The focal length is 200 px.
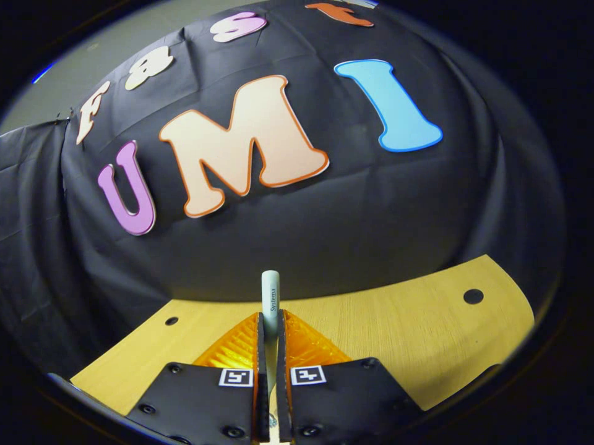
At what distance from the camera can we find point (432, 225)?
393 millimetres

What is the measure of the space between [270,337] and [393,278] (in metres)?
0.436

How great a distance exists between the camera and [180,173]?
41.5 cm

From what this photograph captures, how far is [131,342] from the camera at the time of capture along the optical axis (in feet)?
1.168

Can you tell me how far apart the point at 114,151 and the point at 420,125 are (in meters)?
0.819

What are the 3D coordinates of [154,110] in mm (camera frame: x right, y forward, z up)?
(-383, 363, 372)

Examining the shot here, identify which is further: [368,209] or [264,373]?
[368,209]

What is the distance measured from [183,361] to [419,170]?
729mm

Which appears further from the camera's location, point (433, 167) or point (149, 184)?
point (149, 184)

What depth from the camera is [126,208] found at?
1.378ft

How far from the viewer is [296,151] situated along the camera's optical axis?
0.389 m

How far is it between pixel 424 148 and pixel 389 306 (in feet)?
1.303

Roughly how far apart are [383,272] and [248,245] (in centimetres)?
34.9

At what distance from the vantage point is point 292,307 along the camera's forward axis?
472 millimetres

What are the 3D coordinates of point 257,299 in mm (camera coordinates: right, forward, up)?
(-110, 534, -258)

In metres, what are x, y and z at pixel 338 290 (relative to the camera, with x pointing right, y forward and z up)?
(0.113, 0.479, -0.197)

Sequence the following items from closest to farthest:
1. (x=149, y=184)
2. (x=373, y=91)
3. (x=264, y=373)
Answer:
(x=264, y=373)
(x=373, y=91)
(x=149, y=184)

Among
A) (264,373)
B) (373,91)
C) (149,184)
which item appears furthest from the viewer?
(149,184)

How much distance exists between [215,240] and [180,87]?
1.695 feet

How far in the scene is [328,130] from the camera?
14.55 inches

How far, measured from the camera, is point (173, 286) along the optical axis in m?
0.518

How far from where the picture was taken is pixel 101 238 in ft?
1.336

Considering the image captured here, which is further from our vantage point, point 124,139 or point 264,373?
point 124,139
